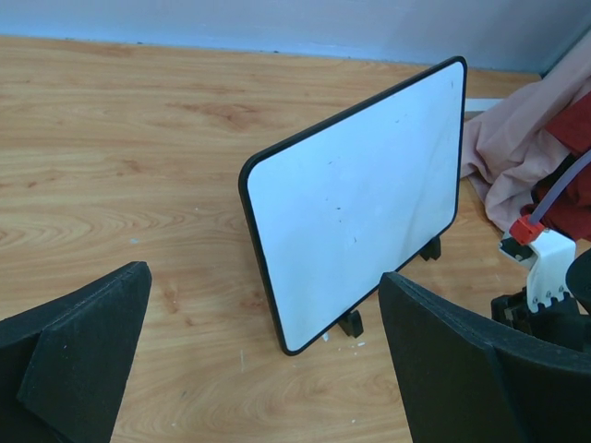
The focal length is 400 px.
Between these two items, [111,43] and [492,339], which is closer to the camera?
[492,339]

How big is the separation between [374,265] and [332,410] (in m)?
0.15

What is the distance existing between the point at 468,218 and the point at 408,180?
0.21 metres

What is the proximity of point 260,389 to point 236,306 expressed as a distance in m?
0.09

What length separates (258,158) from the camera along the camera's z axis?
0.28m

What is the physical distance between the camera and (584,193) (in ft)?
1.67

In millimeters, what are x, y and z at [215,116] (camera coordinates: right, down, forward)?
(-114, -148, 558)

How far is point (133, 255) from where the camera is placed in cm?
41.7

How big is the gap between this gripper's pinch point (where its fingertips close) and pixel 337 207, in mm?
218

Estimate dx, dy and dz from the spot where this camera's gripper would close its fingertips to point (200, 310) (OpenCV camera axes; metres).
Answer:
(-0.086, 0.072, 0.258)

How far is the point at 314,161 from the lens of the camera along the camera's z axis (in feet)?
1.05

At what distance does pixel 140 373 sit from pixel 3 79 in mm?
429

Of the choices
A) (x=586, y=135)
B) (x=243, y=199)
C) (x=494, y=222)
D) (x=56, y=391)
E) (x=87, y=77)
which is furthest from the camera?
(x=494, y=222)

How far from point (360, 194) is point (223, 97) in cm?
31.0

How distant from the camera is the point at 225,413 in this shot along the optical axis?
1.184 feet

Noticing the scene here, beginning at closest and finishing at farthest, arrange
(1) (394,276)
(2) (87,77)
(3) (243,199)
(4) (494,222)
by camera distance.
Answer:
(1) (394,276) < (3) (243,199) < (2) (87,77) < (4) (494,222)

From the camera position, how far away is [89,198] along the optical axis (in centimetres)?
43.7

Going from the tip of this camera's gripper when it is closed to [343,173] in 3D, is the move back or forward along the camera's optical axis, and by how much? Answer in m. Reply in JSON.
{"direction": "forward", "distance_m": 0.201}

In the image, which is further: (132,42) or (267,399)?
(132,42)

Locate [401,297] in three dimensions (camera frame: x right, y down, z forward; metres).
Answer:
(0.033, 0.024, 0.126)

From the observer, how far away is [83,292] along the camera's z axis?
106 millimetres

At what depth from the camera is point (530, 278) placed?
1.191ft

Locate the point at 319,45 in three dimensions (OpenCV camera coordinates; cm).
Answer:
(4.2, -31.1, 71.1)

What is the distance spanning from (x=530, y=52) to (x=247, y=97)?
0.64 meters

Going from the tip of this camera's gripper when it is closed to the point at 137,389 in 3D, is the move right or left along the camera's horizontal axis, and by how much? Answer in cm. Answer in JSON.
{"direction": "left", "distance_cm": 13.2}

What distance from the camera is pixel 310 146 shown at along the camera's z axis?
0.31m

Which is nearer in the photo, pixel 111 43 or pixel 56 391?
pixel 56 391
